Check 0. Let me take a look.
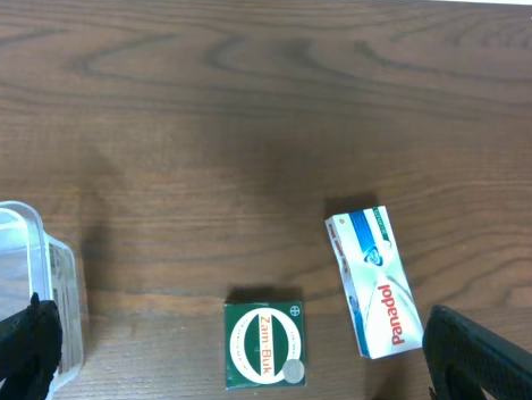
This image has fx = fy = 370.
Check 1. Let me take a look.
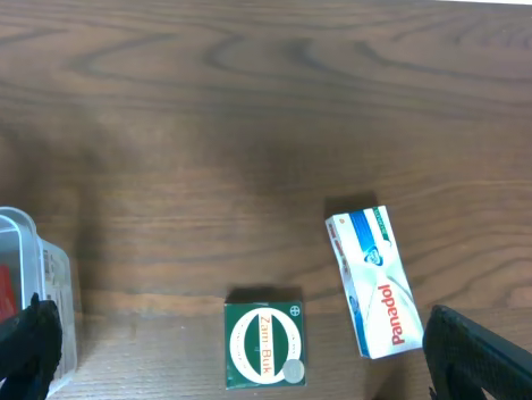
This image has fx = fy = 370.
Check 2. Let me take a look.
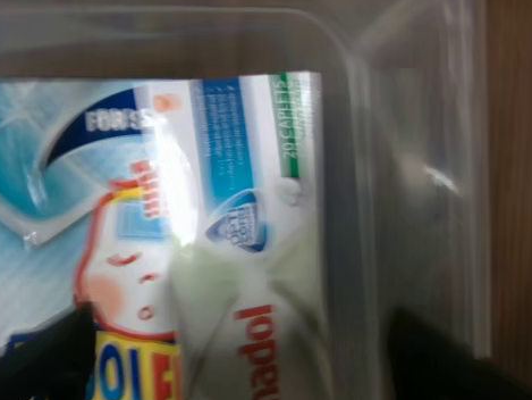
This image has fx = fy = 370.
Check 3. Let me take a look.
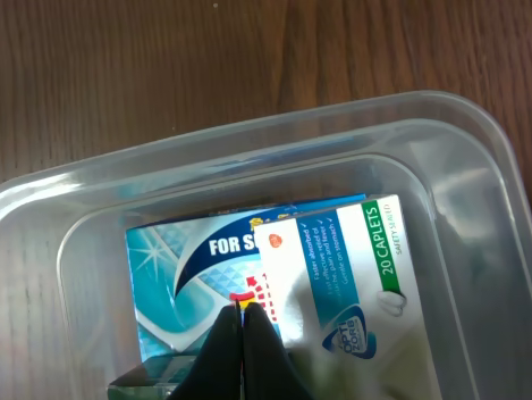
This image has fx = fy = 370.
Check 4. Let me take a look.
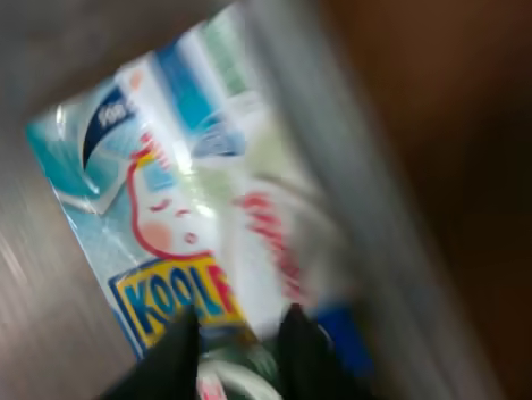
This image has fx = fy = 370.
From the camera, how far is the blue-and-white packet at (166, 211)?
The depth is 0.171 m.

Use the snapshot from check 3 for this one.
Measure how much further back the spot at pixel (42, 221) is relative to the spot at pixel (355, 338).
Just about 0.054 m.

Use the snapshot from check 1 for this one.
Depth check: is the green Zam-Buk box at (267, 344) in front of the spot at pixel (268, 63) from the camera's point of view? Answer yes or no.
yes

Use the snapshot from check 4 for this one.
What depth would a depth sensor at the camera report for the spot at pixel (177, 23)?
The depth is 0.190 m.

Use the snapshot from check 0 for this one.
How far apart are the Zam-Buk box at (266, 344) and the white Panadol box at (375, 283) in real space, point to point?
About 0.102 m apart.

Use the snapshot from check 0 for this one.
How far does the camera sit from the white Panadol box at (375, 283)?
About 0.309 m from the camera.

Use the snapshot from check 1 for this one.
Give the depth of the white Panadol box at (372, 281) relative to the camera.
About 0.310 m.

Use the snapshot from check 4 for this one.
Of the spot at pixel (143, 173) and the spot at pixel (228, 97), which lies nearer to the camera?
Pretty sure it's the spot at pixel (228, 97).

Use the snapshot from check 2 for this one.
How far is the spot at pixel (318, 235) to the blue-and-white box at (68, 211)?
Estimated: 0.082 m.

